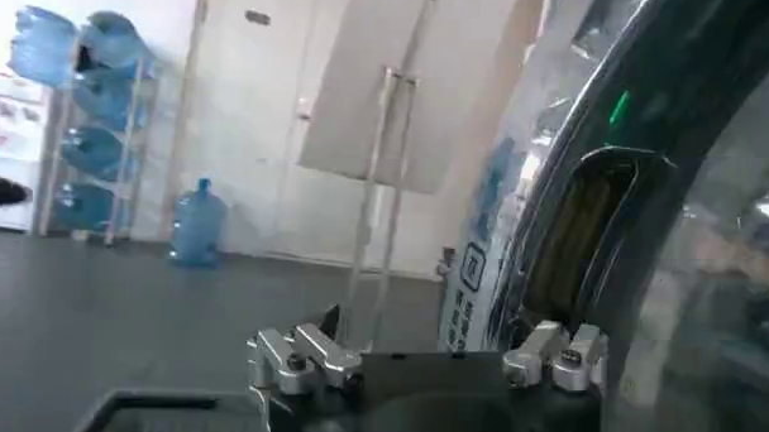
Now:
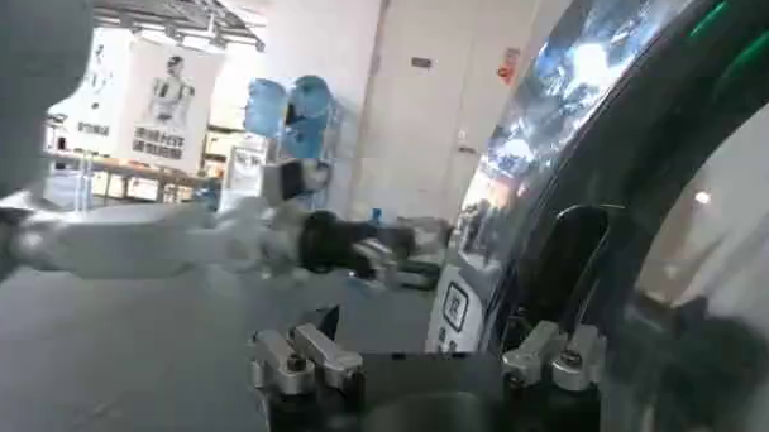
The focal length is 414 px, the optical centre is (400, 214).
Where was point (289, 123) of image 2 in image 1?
[81, 70]
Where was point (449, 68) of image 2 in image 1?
[288, 28]
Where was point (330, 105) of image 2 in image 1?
[141, 53]
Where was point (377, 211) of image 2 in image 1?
[204, 181]
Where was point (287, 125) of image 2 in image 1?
[79, 73]
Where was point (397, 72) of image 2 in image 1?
[229, 25]
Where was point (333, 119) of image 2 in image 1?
[146, 71]
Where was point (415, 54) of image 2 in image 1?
[250, 7]
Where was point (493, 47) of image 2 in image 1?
[336, 10]
